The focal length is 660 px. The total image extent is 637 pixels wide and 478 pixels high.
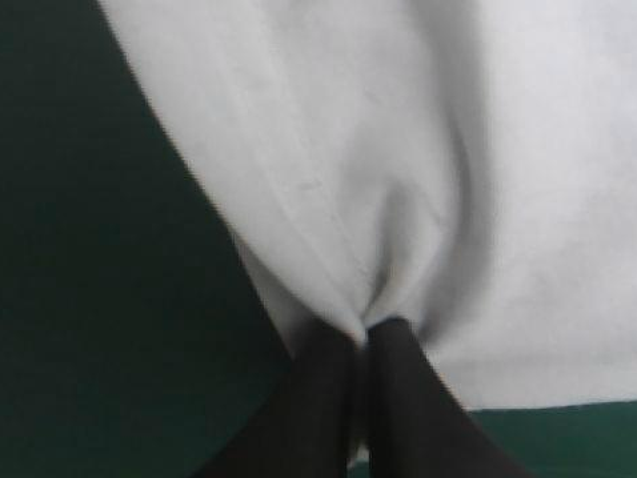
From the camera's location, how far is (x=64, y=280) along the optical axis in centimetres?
11.8

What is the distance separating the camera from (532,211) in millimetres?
104

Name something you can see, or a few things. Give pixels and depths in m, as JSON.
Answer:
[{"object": "T-shirt", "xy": [488, 104], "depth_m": 0.095}]

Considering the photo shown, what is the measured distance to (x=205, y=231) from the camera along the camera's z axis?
0.363 ft

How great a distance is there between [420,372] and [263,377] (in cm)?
3.9

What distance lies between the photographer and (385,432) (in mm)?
87

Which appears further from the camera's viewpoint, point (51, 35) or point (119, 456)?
point (119, 456)

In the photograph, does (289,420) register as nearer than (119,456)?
Yes

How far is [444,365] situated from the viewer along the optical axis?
12.1 centimetres

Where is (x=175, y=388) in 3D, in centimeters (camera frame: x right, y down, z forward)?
(-2.7, 2.8, 13.0)

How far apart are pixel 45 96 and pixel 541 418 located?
10.4 centimetres

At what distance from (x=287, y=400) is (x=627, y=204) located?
6.1 centimetres

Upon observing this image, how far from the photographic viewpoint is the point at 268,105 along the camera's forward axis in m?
0.099

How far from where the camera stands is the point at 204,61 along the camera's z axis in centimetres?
9.6

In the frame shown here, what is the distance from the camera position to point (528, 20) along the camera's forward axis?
0.293 feet

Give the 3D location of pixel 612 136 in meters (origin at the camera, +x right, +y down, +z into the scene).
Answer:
(0.045, -0.016, 0.099)
